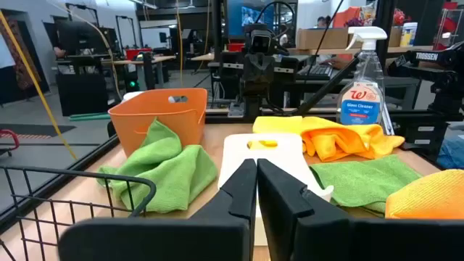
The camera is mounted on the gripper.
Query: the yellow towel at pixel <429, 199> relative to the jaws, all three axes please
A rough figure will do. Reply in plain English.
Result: 21 cm right, 10 cm down and 13 cm forward in the hand's frame.
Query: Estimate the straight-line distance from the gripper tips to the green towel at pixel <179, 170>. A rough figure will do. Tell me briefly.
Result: Around 30 cm, I'd say.
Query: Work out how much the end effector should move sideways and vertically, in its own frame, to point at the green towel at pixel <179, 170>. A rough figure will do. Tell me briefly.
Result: Go 10 cm left and 14 cm down.
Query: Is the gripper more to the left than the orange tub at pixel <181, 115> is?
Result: no
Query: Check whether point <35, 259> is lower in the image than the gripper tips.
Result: Yes.
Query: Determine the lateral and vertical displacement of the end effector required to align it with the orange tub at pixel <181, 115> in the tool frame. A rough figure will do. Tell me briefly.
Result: Shift 12 cm left and 7 cm down.
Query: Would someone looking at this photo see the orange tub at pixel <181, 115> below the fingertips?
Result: No.
